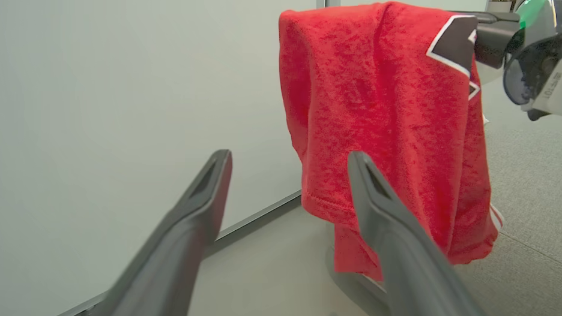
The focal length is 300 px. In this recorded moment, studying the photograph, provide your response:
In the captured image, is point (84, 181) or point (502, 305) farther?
point (84, 181)

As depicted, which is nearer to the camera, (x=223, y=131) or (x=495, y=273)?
(x=495, y=273)

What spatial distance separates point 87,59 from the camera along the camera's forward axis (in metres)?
0.46

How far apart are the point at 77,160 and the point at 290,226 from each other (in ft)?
1.90

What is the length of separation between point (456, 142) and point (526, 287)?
0.32 metres

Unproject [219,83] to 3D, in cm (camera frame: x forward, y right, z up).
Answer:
(62.8, -13.2, 16.4)

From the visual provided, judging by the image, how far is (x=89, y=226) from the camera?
0.57 meters

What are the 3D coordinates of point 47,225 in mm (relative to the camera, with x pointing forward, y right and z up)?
(519, -421, -123)

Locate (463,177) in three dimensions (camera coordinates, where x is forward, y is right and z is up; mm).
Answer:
(198, 125, -13)

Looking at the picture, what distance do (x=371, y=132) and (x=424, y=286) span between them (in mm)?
155

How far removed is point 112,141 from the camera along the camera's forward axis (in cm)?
53.6

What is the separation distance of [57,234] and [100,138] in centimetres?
19.9

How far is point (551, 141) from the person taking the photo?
20.04 inches

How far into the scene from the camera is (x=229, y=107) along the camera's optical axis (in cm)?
66.6

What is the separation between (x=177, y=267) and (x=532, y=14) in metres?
0.25

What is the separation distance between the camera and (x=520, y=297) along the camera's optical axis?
14.46 inches

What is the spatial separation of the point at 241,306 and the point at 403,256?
68.9 cm

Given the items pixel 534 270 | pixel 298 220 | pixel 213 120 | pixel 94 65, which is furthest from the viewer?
pixel 298 220

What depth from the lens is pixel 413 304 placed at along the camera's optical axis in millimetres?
63

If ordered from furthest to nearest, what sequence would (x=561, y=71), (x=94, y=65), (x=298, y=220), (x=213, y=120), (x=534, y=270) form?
1. (x=298, y=220)
2. (x=213, y=120)
3. (x=94, y=65)
4. (x=534, y=270)
5. (x=561, y=71)

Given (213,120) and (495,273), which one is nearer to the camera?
(495,273)

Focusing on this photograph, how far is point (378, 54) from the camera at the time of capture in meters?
0.20

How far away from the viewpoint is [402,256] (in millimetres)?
71
